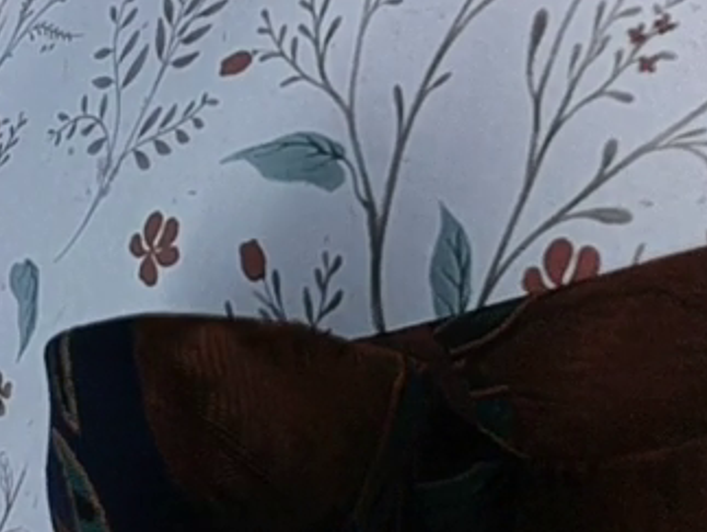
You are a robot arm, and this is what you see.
Input: Could you estimate how far the point at (7, 9) is from the camera? Answer in a sentence.
Output: Its depth is about 0.229 m.
Input: What distance is there between the point at (386, 206) and the point at (7, 9)? Answer in a sentence.
Output: It comes to 0.169 m.
Input: What's the depth of the point at (386, 206) in this frame? Answer in a sentence.
Output: The point at (386, 206) sits about 0.146 m away.
